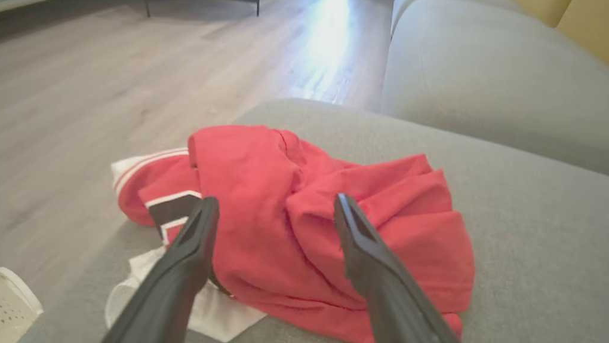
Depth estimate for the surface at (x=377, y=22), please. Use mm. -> about 2294 mm
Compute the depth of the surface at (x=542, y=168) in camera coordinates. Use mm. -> about 336 mm
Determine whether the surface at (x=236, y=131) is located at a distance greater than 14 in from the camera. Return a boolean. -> false
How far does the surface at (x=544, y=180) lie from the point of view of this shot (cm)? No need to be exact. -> about 32 cm
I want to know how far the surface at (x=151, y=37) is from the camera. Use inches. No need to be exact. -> about 58 in
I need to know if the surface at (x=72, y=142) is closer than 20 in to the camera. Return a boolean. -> false
